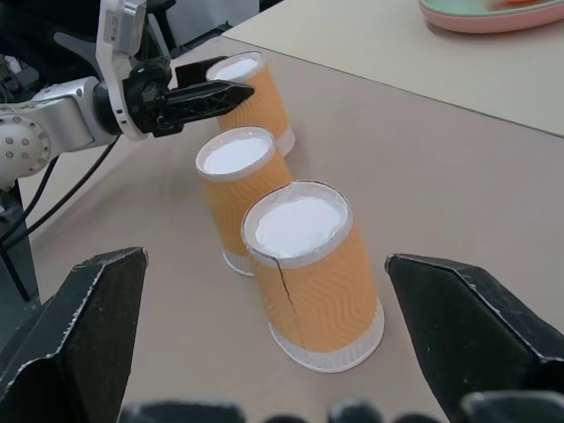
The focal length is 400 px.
<question>Depth to the cup located at [309, 260], please.
[a] 0.173 m [b] 0.116 m</question>
<answer>[a] 0.173 m</answer>
<question>Does the cup located at [309, 260] measure wider than 0.026 m across?
[a] Yes [b] No</question>
<answer>[a] Yes</answer>
